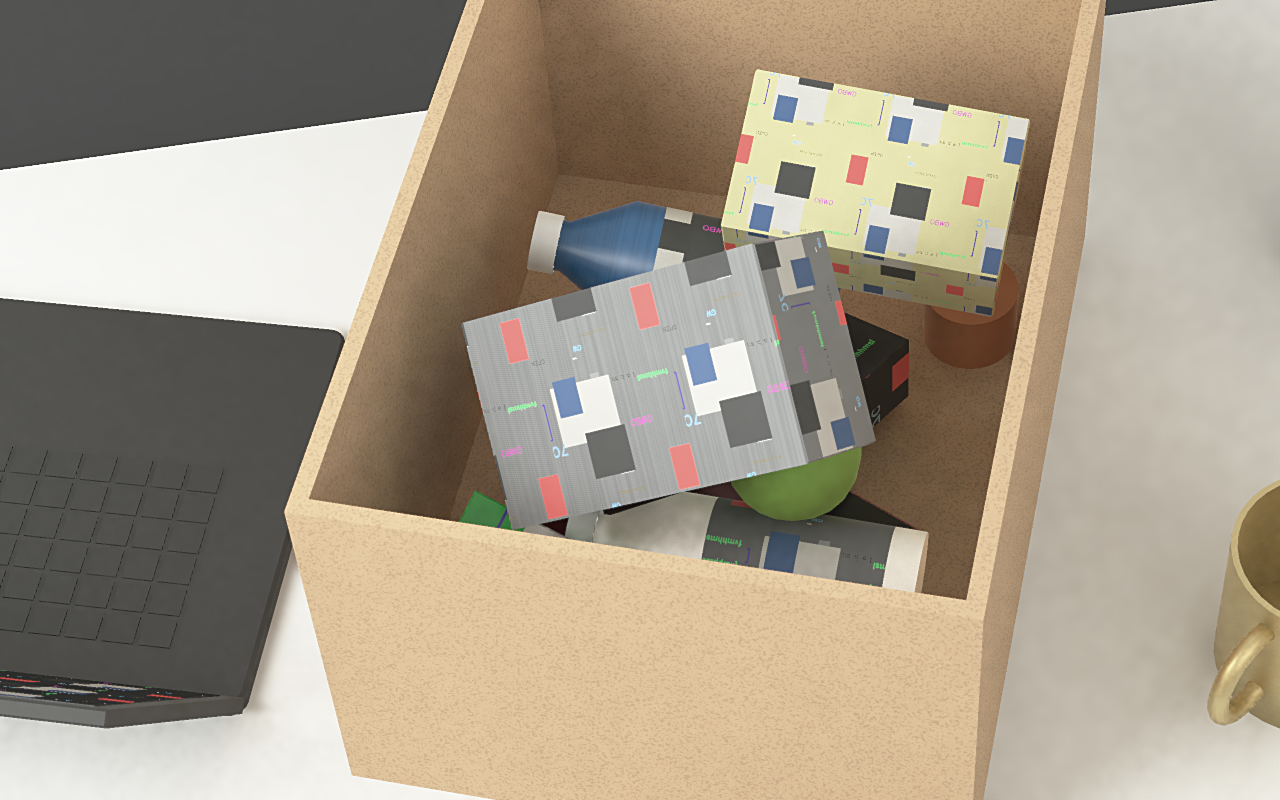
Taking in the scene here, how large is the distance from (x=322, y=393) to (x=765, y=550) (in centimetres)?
30.2

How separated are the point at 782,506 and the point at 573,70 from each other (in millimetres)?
338

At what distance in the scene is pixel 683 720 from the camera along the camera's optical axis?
137.7cm

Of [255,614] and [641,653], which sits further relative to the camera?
[255,614]

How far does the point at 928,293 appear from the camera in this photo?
148.7 centimetres

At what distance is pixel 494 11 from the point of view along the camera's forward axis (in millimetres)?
1515

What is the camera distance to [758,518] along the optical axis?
4.718 feet

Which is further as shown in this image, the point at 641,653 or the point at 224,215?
the point at 224,215

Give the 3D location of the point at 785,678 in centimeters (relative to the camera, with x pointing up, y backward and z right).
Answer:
(-12.0, -132.9, 6.3)

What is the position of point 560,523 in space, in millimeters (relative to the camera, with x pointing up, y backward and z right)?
(-62, -1534, -40)

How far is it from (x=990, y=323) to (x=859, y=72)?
0.146m

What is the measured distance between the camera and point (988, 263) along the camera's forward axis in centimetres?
144.3

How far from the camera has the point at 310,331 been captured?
1.642 m

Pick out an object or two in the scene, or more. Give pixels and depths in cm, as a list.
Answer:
- mug (1250, 617): 142.8 cm

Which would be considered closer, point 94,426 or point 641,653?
point 641,653

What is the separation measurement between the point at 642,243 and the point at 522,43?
13.8 cm

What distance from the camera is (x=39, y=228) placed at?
1.713m

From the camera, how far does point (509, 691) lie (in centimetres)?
139.0
